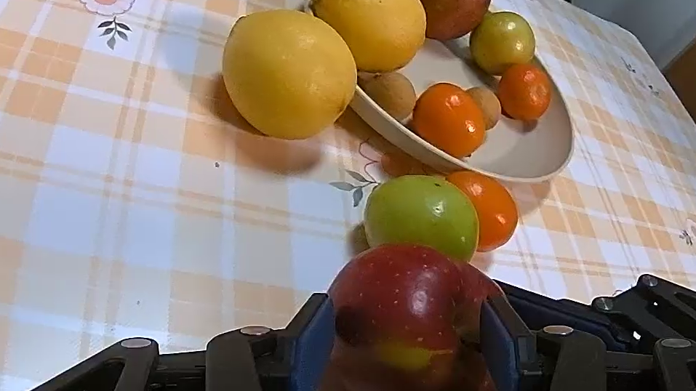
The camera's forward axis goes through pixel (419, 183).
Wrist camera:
**Question:** Report x, y, z in mm for the dark red apple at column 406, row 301, relative to the camera, with axes x forward, y left, z up.
**Answer:** 142, -1, -33

**Question:** Report x, y, z in mm for the lemon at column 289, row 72, relative to the camera, with axes x forward, y left, z up.
**Answer:** 213, 46, 43

